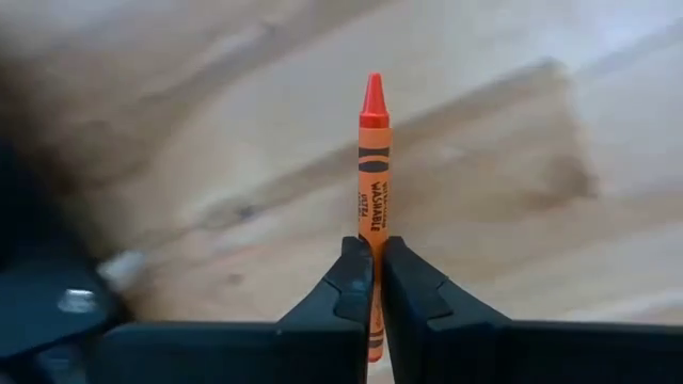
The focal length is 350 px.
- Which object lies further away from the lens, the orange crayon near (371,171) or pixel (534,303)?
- pixel (534,303)
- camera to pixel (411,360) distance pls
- around 2.7 in
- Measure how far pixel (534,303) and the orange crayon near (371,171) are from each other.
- around 3.0 in
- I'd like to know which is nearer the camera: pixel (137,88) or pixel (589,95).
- pixel (589,95)
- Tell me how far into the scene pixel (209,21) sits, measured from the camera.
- around 4.1 in
